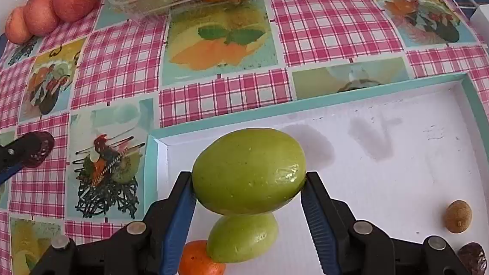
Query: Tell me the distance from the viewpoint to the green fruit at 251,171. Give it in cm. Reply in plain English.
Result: The estimated depth of the green fruit at 251,171 from the camera is 10.2 cm.
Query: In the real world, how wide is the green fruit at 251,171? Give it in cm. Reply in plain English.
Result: The real width of the green fruit at 251,171 is roughly 4.9 cm.
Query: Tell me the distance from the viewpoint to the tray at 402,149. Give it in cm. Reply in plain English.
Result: The tray at 402,149 appears at a camera distance of 19.3 cm.
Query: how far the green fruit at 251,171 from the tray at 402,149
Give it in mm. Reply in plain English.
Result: Straight-line distance, the green fruit at 251,171 to the tray at 402,149: 159 mm.
